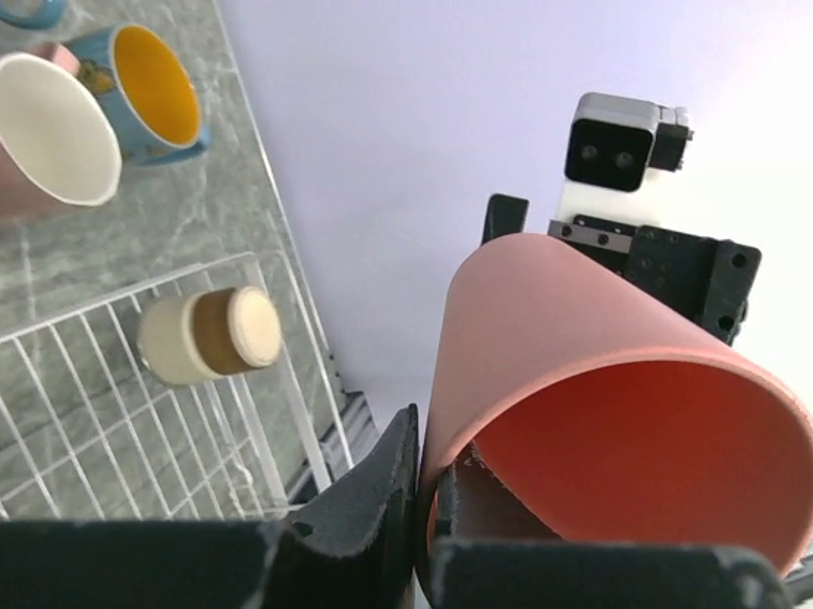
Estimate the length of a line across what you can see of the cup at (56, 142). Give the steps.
Physical size ≈ 8.6 cm
Edge pixels: (56, 65), (56, 213)
Apparent size = 213 - 65 = 148 px
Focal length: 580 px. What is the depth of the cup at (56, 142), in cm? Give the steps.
Depth = focal length * physical size / apparent size = 580 * 8.6 / 148 = 33.7 cm
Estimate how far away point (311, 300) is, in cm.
85.4
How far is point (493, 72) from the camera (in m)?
0.741
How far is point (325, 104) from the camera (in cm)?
79.0
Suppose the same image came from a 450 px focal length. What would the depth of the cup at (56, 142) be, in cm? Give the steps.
Depth = focal length * physical size / apparent size = 450 * 8.6 / 148 = 26.1 cm
